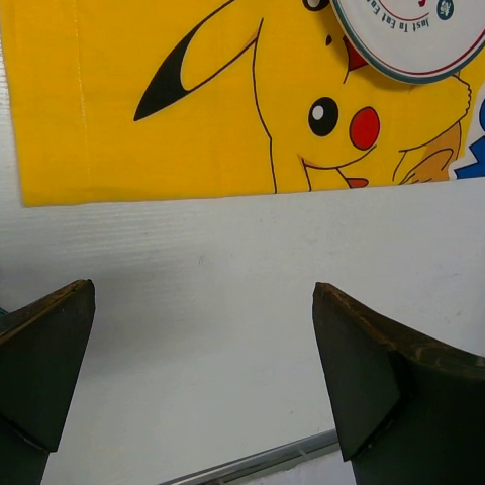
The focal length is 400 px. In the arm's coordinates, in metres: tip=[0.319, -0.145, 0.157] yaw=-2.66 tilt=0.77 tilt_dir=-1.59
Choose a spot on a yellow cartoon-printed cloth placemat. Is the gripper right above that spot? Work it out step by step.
Yellow cartoon-printed cloth placemat: at (157, 100)
Where the gripper would land: (122, 228)
Gap right in the picture ≈ 0.026 m
Gap up in the picture ≈ 0.086 m
Picture right, in the arm's axes = (cos(yaw), sin(yaw)) = (cos(-2.66), sin(-2.66)) = (-0.886, -0.463)
Picture up, in the arm's axes = (-sin(yaw), cos(yaw)) = (0.463, -0.886)
Move = gap right × picture right + gap up × picture up = 0.026 × (-0.886, -0.463) + 0.086 × (0.463, -0.886) = (0.017, -0.088) m
New position = tip + move = (0.319, -0.145) + (0.017, -0.088) = (0.336, -0.233) m
Distance to move = √(0.017² + (-0.088)²) = 0.090 m
Lined up (within 0.02 m)? 0.090 ≥ 0.02, so no
